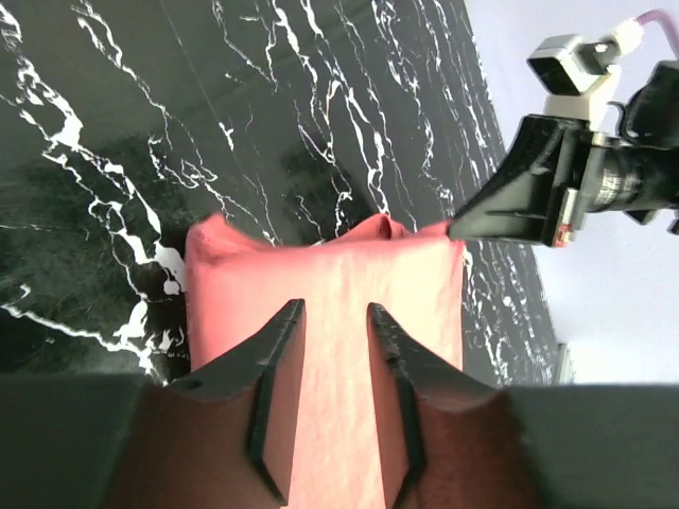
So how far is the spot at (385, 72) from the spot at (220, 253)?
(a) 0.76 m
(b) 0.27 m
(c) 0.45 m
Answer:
b
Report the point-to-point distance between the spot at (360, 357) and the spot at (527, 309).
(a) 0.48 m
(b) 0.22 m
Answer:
a
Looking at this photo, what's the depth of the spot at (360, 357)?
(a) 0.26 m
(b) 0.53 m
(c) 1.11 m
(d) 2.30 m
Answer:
a
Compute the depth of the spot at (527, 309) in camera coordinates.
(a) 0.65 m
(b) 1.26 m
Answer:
a
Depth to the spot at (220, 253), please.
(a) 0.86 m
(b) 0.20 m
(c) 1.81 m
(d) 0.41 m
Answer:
b
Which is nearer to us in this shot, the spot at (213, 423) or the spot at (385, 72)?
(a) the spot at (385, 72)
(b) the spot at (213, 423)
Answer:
b
